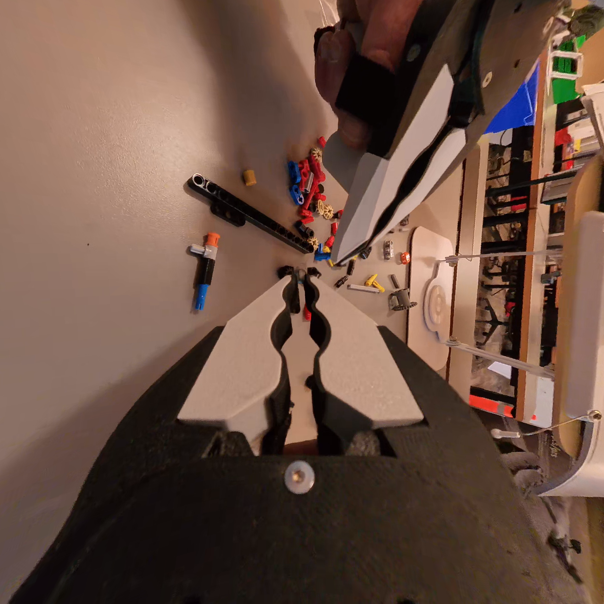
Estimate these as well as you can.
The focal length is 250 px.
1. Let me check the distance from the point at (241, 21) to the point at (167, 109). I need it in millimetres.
Roughly 90 mm.
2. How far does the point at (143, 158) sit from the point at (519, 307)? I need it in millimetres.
Roughly 2059 mm.
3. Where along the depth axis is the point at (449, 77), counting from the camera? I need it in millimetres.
Roughly 112 mm.
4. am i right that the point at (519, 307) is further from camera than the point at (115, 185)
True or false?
True.
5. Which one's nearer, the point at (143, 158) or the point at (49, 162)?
The point at (49, 162).
